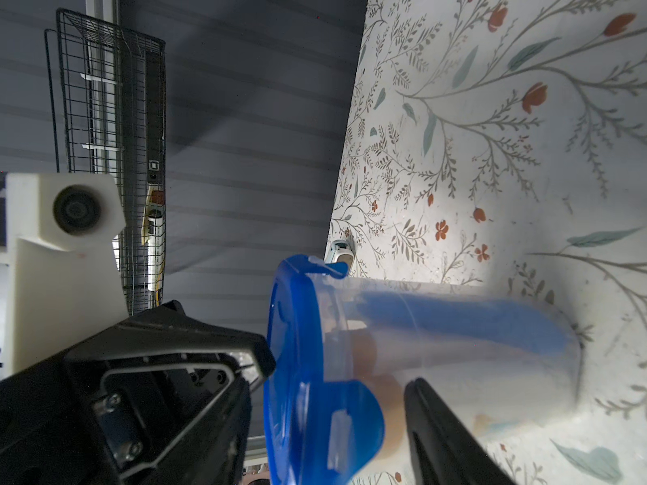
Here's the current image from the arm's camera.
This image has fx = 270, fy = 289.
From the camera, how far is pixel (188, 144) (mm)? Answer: around 473 mm
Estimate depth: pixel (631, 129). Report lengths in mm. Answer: around 119 mm
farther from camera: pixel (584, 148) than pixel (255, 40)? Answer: nope
